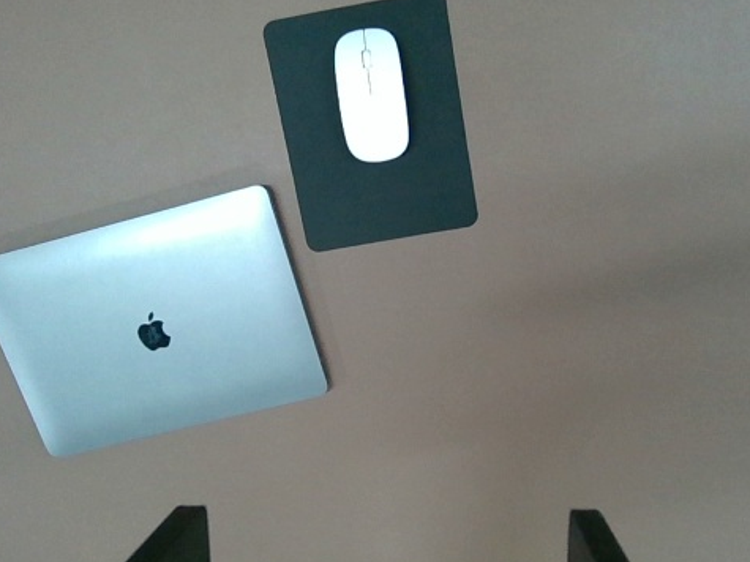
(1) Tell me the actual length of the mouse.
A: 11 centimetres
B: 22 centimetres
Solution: A
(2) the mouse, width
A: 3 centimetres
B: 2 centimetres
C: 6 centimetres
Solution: C
